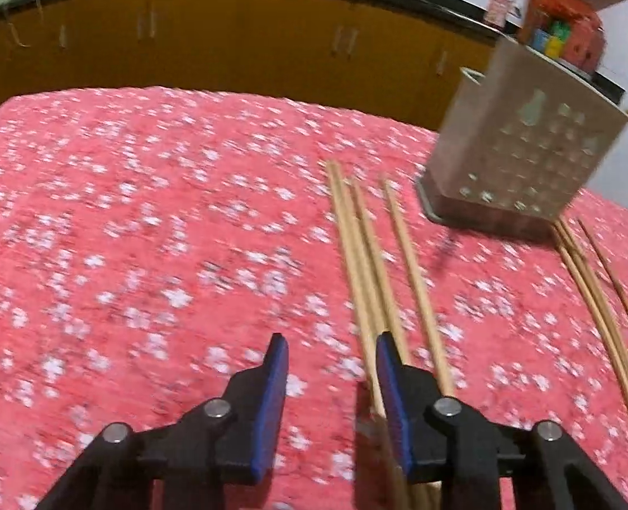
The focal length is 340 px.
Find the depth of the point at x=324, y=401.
Its depth is about 13.6 centimetres.
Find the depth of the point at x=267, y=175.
Its depth is about 23.7 centimetres.
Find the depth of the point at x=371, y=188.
Its depth is about 25.1 centimetres.
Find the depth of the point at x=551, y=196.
Its depth is about 22.0 centimetres.
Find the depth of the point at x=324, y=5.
Its depth is about 98.6 centimetres.
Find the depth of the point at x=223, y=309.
Its depth is about 15.8 centimetres.
